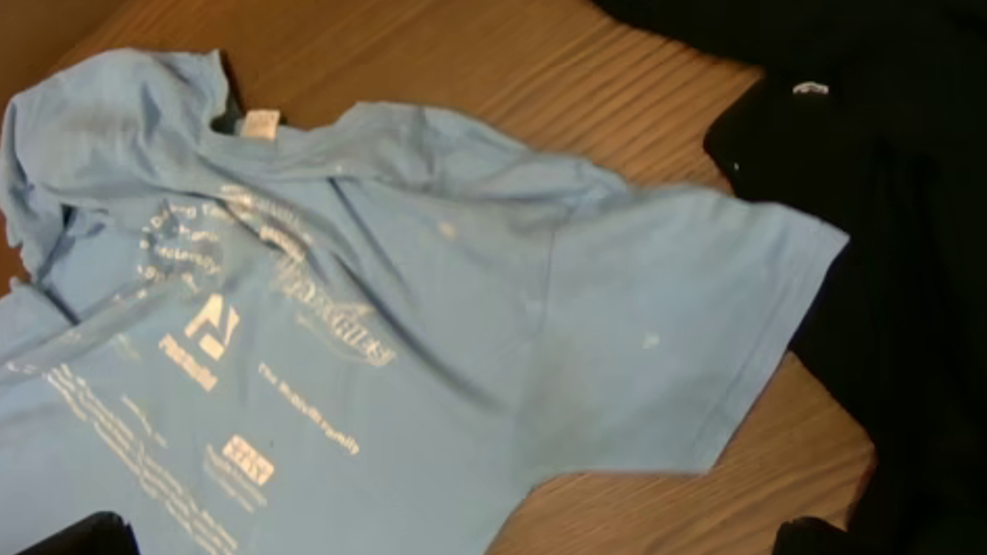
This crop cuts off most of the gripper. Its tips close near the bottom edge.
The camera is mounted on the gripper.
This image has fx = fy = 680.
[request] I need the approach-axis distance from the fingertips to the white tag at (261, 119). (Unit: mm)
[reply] 420
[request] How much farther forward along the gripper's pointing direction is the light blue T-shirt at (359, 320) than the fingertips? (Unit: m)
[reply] 0.34
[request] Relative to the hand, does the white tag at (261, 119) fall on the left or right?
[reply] left
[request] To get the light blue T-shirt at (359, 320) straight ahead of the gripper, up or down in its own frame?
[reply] down
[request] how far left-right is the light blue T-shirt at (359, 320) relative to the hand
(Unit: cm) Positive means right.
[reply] -7
